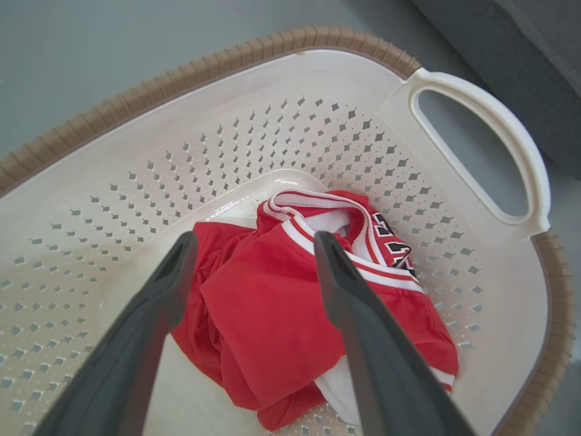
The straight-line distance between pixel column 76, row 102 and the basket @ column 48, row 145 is one hundred eighty-two millimetres.
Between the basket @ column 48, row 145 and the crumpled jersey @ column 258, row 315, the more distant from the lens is the crumpled jersey.
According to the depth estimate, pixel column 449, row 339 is one hundred ninety-one millimetres from the camera.
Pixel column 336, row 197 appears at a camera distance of two hundred thirty-eight millimetres.
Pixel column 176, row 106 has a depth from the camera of one hundred fifty-nine millimetres.
